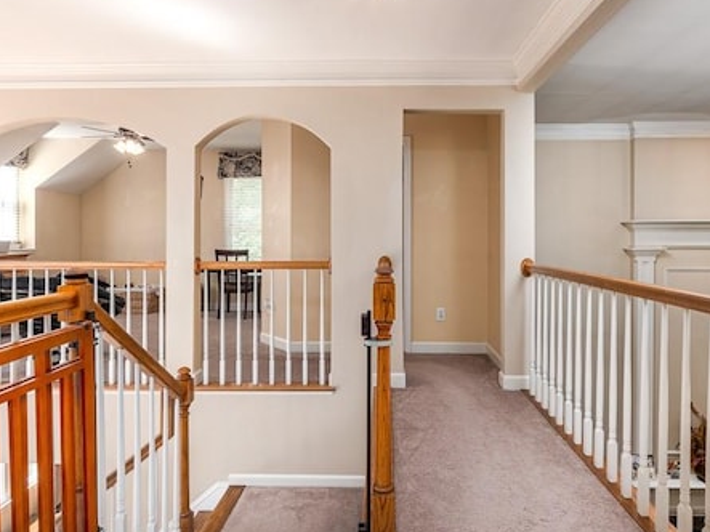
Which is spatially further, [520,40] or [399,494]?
[520,40]

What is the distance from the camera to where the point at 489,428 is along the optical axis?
2716mm

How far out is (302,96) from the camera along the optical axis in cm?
343

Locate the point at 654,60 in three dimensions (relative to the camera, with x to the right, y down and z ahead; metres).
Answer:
(1.94, -1.33, 2.90)

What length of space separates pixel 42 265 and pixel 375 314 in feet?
9.94

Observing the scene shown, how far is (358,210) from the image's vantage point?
135 inches

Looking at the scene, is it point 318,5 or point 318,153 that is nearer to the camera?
point 318,5

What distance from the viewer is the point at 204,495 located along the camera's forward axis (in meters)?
3.51

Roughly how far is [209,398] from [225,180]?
4.88 m

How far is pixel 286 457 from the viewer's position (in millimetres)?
3551

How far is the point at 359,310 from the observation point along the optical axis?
11.4ft

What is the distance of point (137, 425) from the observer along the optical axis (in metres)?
2.28

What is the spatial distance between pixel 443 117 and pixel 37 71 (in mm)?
3149

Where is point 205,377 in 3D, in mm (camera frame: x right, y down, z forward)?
(-1094, 817, 3658)

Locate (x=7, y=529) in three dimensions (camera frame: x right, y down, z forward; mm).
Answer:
(-1904, 1443, 2829)

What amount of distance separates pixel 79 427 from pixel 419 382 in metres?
2.38

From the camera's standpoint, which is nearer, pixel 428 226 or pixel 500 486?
pixel 500 486

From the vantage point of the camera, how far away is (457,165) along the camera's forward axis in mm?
4243

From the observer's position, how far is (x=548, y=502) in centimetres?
199

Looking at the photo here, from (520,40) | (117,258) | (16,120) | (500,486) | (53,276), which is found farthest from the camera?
(117,258)

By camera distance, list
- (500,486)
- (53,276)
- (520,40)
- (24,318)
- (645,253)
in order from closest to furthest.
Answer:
(24,318), (500,486), (520,40), (645,253), (53,276)

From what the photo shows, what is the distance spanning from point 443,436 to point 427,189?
231cm

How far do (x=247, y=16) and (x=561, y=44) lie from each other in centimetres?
173
